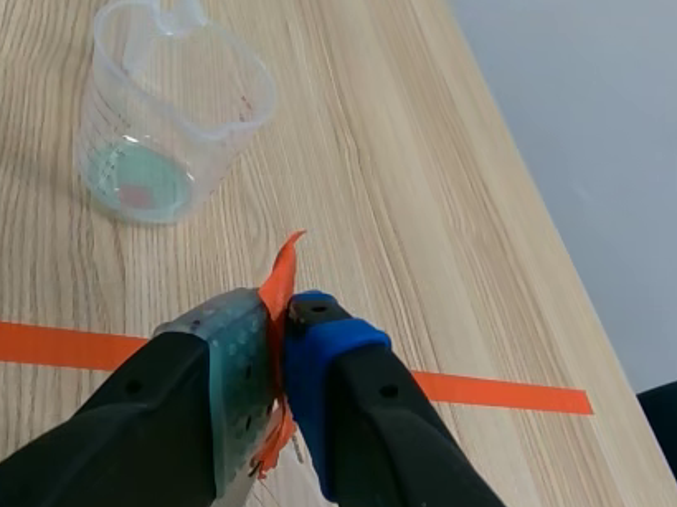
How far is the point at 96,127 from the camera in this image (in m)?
0.324

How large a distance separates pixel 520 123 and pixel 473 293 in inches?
21.64

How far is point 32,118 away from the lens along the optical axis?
0.366 meters

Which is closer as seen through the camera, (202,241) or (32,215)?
(32,215)

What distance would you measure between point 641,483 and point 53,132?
44.1cm

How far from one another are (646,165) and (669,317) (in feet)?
0.891

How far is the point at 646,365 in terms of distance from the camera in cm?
109.7

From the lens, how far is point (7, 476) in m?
0.068

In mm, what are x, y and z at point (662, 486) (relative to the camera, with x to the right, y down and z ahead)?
(233, 167, 449)

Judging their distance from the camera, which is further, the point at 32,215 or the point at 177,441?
the point at 32,215

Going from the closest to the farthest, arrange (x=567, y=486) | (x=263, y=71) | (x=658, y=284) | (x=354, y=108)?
1. (x=263, y=71)
2. (x=567, y=486)
3. (x=354, y=108)
4. (x=658, y=284)

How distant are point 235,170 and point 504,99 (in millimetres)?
622

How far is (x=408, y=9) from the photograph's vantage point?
2.446 ft

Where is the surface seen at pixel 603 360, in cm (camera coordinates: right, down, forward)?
(21.2, 8.6, 50.9)

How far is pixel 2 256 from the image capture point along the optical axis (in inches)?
11.91

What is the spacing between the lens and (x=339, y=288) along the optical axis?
1.331 ft

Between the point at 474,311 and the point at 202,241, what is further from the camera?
the point at 474,311

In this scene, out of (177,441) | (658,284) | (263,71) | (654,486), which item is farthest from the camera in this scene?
(658,284)

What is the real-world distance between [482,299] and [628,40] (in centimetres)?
55.1

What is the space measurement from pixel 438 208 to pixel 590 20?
0.489 meters

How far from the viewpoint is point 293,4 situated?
24.04 inches

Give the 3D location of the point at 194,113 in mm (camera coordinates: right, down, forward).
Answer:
(-85, -82, 388)

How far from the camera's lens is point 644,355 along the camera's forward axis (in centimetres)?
108.7
